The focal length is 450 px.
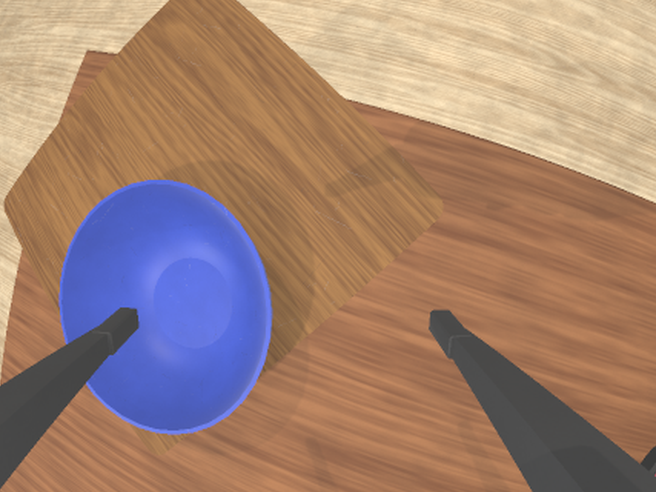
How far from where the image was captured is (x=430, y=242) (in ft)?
1.041

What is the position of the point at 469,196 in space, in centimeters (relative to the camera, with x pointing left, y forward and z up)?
(-10.3, 31.3, 3.6)

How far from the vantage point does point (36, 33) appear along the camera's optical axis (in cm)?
124.2

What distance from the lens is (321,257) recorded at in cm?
33.2

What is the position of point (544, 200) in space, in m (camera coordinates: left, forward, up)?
(-0.160, 0.301, 0.033)

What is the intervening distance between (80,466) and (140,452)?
91 mm

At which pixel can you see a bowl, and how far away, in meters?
[175, 302], 0.351 meters

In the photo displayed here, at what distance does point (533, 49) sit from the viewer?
3.013 ft

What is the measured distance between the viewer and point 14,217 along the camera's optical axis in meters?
0.401

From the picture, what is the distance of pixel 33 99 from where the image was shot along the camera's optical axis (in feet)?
3.998

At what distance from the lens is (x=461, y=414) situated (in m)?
0.307

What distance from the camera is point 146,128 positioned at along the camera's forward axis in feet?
1.210

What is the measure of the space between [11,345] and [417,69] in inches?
37.63
